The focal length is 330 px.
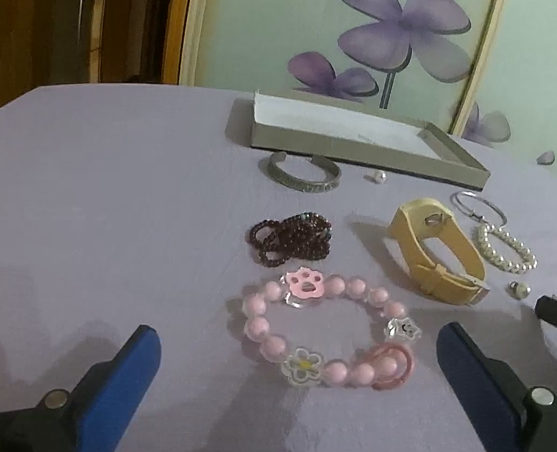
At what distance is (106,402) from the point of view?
0.07 m

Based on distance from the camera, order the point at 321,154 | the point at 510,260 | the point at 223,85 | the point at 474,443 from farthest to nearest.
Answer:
the point at 223,85 → the point at 321,154 → the point at 510,260 → the point at 474,443

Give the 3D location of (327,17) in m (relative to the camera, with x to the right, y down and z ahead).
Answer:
(0.116, -0.537, 0.726)

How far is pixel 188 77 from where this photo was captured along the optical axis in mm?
779

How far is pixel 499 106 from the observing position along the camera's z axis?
0.91 metres

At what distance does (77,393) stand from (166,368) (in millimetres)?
66

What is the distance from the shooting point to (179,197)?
0.24 m

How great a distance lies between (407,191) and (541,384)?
0.735ft

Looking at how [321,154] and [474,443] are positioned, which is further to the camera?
[321,154]

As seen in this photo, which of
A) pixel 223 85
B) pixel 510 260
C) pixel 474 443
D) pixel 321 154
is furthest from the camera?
pixel 223 85

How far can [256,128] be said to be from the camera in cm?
31.4

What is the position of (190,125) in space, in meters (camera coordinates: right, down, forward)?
(-0.101, -0.114, 0.356)

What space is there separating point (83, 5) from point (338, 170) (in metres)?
2.52

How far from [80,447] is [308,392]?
0.10m

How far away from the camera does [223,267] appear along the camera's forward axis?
0.19m

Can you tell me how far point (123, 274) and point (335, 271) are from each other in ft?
0.41

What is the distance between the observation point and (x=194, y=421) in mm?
112

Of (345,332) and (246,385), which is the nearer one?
(246,385)

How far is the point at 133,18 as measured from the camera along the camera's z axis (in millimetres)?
2795

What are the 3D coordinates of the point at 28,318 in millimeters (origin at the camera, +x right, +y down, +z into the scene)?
(-128, 45, 128)

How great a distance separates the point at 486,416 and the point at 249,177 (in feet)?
0.81

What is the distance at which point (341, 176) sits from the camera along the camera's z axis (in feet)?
1.02

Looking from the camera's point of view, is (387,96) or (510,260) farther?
(387,96)
